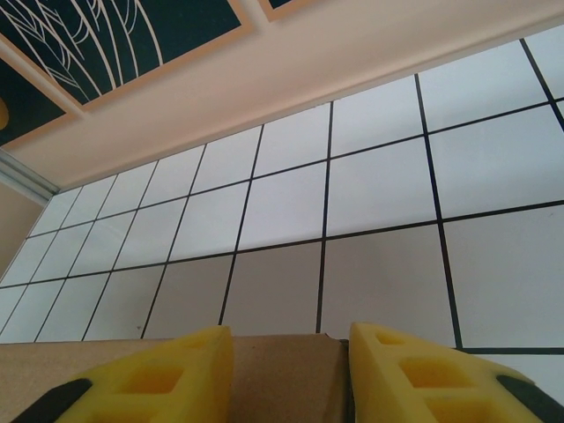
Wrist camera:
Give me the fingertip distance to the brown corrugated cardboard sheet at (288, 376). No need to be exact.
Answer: Estimated at 1 centimeter.
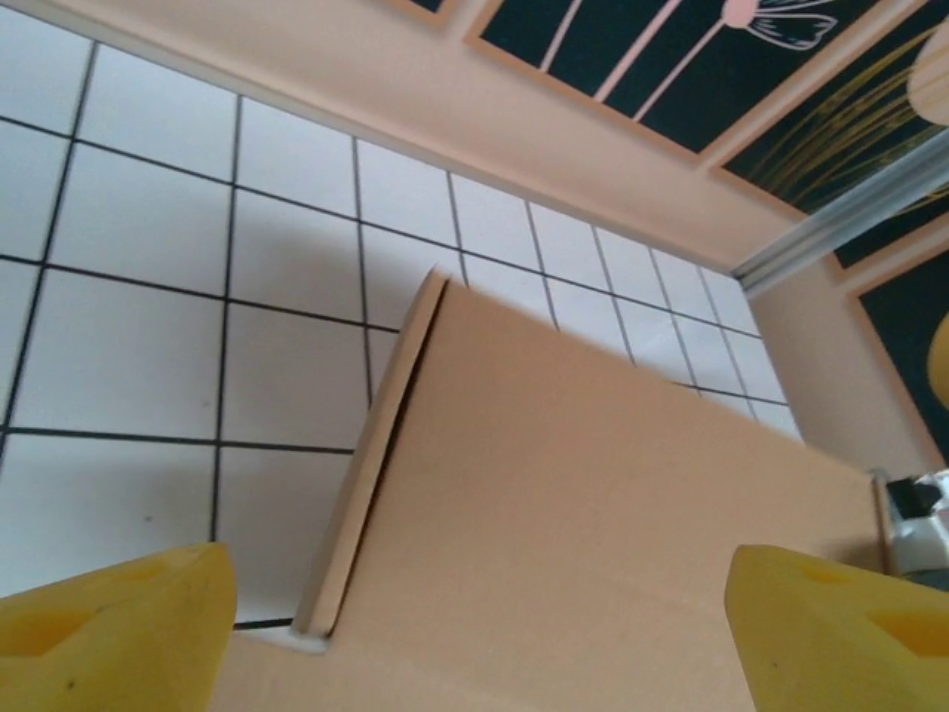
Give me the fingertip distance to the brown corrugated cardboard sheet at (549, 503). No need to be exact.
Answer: Estimated at 16 centimeters.
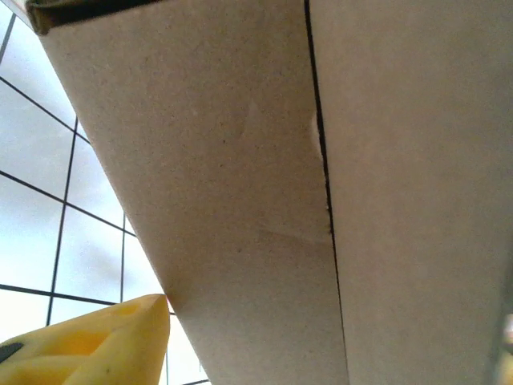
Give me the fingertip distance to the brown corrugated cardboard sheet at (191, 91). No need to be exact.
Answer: Estimated at 7 centimeters.
